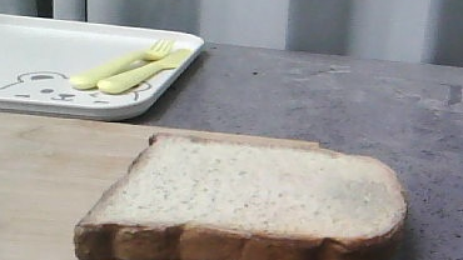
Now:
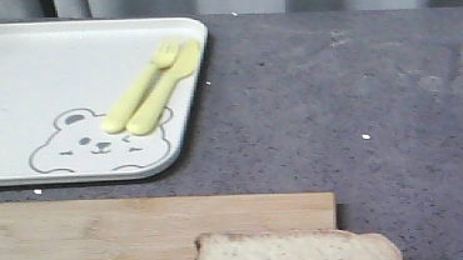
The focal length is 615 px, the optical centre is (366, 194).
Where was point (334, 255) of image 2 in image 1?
[315, 165]
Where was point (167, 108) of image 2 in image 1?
[145, 82]
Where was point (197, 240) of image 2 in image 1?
[151, 137]
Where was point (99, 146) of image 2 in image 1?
[61, 96]
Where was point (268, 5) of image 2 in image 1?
[269, 44]
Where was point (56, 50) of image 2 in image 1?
[43, 38]
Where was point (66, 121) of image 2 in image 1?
[32, 78]
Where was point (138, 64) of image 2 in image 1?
[125, 55]
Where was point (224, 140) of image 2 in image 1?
[202, 110]
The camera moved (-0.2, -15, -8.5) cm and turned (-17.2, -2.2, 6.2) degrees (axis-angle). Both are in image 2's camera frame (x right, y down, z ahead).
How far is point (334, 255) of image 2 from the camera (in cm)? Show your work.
In image 1: (315, 165)
Lens distortion: small
Corrected for the turn = (315, 165) rotated by (17.2, 2.2, -6.2) degrees = (323, -23)
Parallax in y = -23 - 255 = -278 px
Pixels from centre = -23 - 194 = -217 px
Depth = (focal length · move down - pixels from centre · move ahead) / parallax = (615 · (-15) - (-217) · (-8.5)) / (-278) = (-9225 - 1844.5) / (-278) = -11069.5 / (-278) = 39.8 cm
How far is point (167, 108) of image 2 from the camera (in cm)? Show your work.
In image 1: (145, 82)
Lens distortion: small
Corrected for the turn = (145, 82) rotated by (17.2, 2.2, -6.2) degrees = (128, -96)
Parallax in y = -96 - 108 = -204 px
Pixels from centre = -96 - 194 = -290 px
Depth = (focal length · move down - pixels from centre · move ahead) / parallax = (615 · (-15) - (-290) · (-8.5)) / (-204) = (-9225 - 2465) / (-204) = -11690 / (-204) = 57.3 cm
